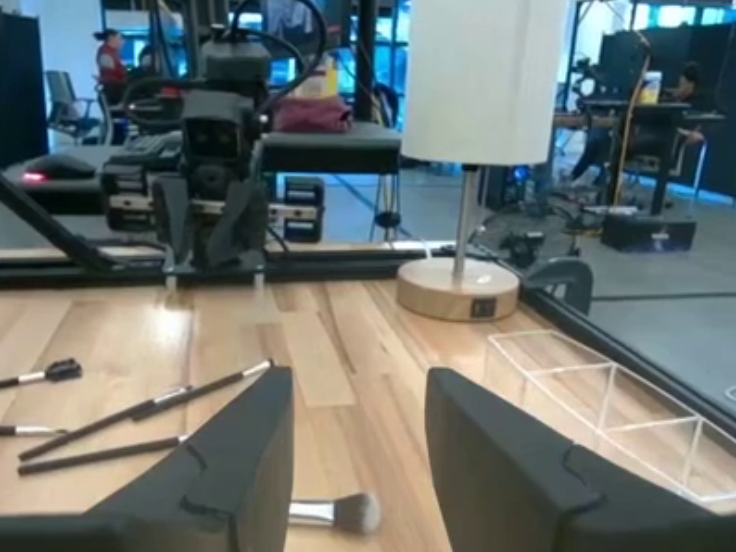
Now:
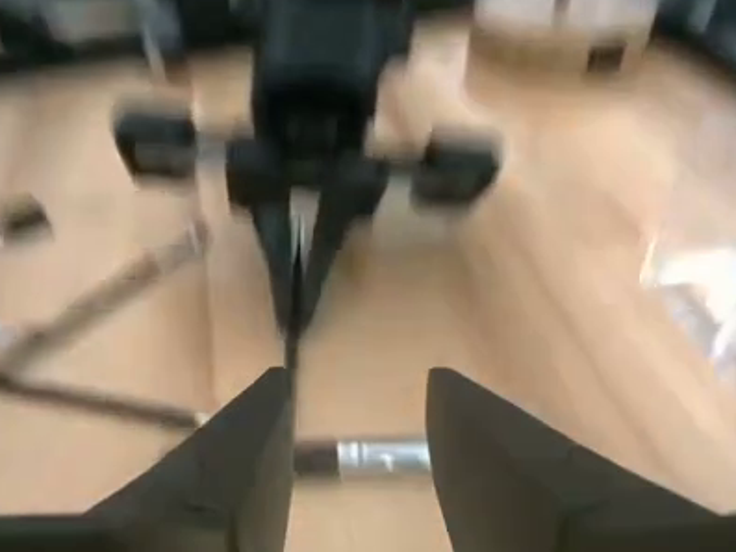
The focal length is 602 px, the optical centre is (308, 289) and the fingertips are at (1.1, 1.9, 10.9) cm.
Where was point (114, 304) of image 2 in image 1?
[123, 423]
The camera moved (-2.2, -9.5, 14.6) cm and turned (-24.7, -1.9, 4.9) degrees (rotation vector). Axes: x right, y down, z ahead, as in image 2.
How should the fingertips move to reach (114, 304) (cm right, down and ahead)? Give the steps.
Match in image 1: (123, 423)
Lens distortion: small
With the camera's turn undone = (123, 423) rotated by (24.7, 1.9, -4.9) degrees = (147, 174)
Shift in y = 174 - 304 = -130 px
Pixels from centre = 174 - 289 = -115 px
Depth = (focal length * move down - pixels from centre * move ahead) / shift = (602 * (-9.5) - (-115) * 14.6) / (-130) = (-5719 - (-1679)) / (-130) = -4040 / (-130) = 31.1 cm
Right of the camera = (x - centre x) * depth / focal length = (114 - 308) * 31.1 / 602 = -10.0 cm
Down from the camera = (y - centre y) * depth / focal length = (304 - 289) * 31.1 / 602 = 0.8 cm
From the fingertips = (right, down, depth) - fingertips = (-10.0, 0.8, 31.1) - (1.1, 1.9, 10.9) = (-11.1, -1.1, 20.2) cm
Between the fingers? no
